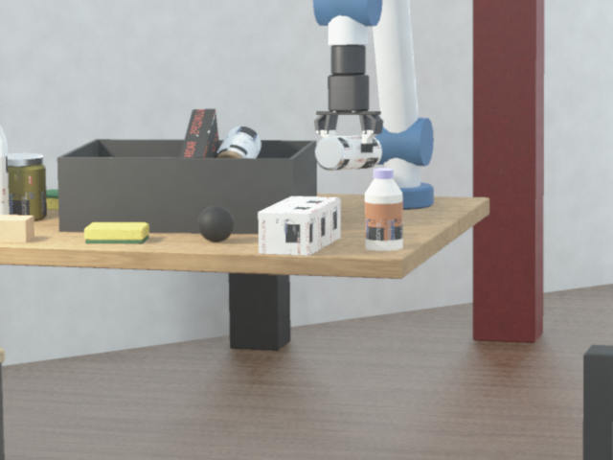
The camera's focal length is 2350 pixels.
For point (186, 167) and point (564, 34), which is farther from the camera? Answer: point (564, 34)
How much is the distance from the bottle located at (383, 213) to the box located at (299, 225), in feet? Answer: 0.4
Less than 9 ft from the camera: is that where the sponge located at (117, 233) is? Answer: Nope.
